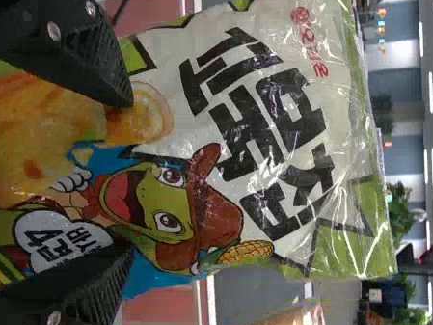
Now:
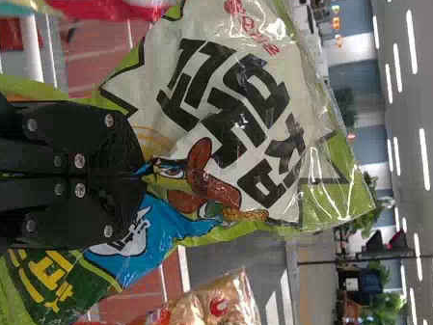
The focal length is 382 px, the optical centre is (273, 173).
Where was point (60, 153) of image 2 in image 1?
moved
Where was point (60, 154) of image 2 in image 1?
moved
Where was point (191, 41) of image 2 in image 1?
moved
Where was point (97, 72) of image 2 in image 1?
[134, 17]
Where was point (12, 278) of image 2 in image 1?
out of view
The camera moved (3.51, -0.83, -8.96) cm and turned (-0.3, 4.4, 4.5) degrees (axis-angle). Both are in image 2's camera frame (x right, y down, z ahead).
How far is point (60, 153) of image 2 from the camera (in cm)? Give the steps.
Same point in image 1: it moved, so can't triangulate
Depth: about 12.3 cm
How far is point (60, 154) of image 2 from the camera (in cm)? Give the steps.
Same point in image 1: it moved, so can't triangulate
Depth: about 12.3 cm
